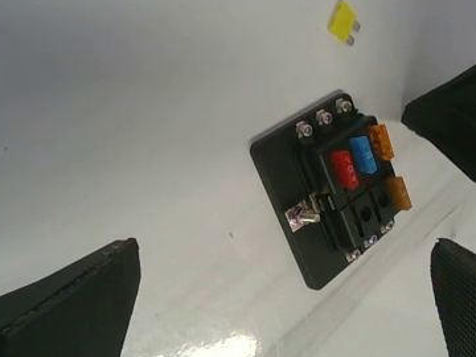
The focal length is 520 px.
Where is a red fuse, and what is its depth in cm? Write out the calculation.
Location: (341, 160)
Endpoints: (339, 151), (351, 188)
Apparent size = sqrt((351 - 339)^2 + (188 - 151)^2) = 39 px
Actual size: about 2.0 cm
Depth = focal length * actual size / apparent size = 520 * 2.0 / 39 = 26.7 cm
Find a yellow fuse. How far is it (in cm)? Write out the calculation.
Location: (380, 138)
Endpoints: (376, 126), (385, 160)
Apparent size = sqrt((385 - 376)^2 + (160 - 126)^2) = 35 px
Actual size: about 1.9 cm
Depth = focal length * actual size / apparent size = 520 * 1.9 / 35 = 28.2 cm
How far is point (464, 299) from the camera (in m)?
0.119
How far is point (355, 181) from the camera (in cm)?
25.7
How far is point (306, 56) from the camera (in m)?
0.270
